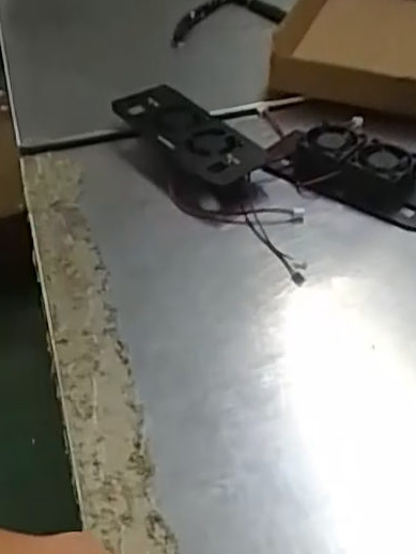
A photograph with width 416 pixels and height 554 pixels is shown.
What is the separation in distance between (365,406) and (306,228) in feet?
0.51

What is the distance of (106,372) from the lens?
38.8 centimetres

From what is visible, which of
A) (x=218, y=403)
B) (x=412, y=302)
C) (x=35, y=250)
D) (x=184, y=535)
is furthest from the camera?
(x=35, y=250)

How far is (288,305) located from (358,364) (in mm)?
59

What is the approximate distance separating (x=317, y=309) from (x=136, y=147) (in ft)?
0.75

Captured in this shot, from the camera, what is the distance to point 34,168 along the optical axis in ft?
1.76

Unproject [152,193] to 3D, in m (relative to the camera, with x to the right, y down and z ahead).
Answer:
(-0.040, -0.060, 0.507)

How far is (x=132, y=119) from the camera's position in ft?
1.83

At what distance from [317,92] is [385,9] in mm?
167

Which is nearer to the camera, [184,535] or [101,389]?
[184,535]

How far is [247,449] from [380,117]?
33.1 centimetres

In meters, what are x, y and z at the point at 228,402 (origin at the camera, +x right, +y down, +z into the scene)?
(0.011, 0.066, 0.369)

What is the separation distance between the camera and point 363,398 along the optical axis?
366mm

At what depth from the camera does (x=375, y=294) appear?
420 millimetres

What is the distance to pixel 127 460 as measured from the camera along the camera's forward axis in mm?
345

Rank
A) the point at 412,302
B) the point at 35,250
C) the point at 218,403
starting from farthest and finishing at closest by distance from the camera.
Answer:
1. the point at 35,250
2. the point at 412,302
3. the point at 218,403

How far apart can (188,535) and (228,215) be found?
239 millimetres

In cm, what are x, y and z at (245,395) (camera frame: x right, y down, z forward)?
(2.0, 6.3, 37.2)

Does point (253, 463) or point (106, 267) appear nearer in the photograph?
point (253, 463)

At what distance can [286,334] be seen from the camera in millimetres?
401

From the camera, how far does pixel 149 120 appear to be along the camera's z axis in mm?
557

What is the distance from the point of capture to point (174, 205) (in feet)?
1.61

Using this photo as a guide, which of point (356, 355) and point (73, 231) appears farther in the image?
point (73, 231)
